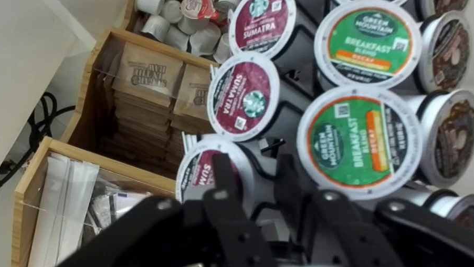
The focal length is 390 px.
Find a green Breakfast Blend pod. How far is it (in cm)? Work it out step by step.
Location: (359, 146)
Endpoints: (356, 86), (362, 200)
Span in the image = sqrt((362 - 356)^2 + (200 - 86)^2) = 114 px
Actual span ≈ 4.6 cm
Distance from the camera = focal length * actual span / span in the image = 390 * 4.6 / 114 = 15.7 cm
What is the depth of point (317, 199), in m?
0.126
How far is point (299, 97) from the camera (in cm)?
17.8
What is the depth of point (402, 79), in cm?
16.0
